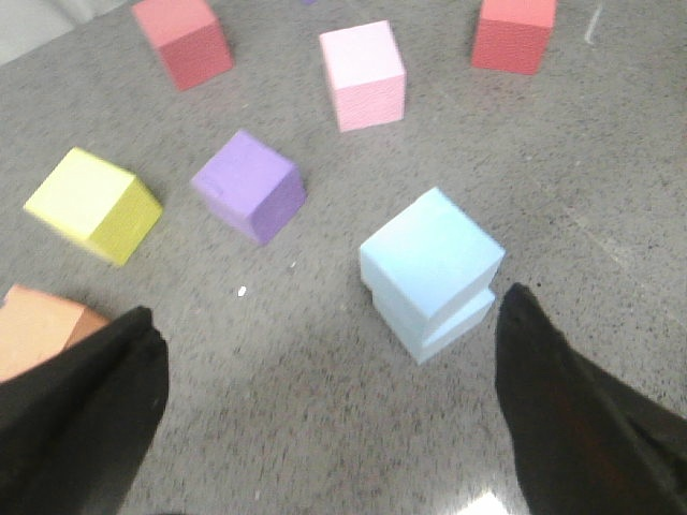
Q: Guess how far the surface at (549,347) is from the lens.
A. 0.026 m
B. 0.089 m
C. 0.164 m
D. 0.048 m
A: B.
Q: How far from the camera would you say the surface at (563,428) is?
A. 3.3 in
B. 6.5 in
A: A.
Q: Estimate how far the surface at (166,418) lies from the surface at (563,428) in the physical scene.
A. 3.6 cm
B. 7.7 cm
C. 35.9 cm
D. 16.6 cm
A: C.
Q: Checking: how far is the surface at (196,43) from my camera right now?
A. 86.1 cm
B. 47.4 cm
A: B.
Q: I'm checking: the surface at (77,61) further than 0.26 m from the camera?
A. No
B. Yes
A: B.
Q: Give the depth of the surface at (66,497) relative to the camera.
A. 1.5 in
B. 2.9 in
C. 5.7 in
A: B.
